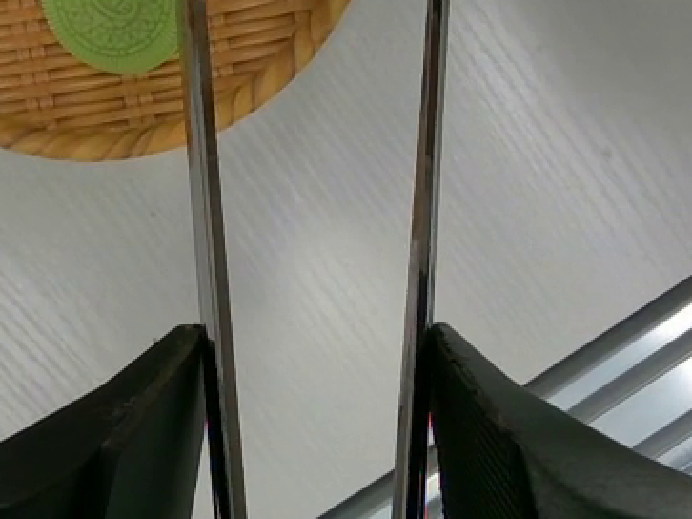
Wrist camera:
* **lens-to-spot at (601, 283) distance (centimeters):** 28
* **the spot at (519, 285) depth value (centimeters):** 27
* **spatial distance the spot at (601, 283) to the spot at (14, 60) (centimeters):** 21
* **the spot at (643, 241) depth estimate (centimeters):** 28
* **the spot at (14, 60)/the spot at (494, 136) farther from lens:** spot at (494, 136)
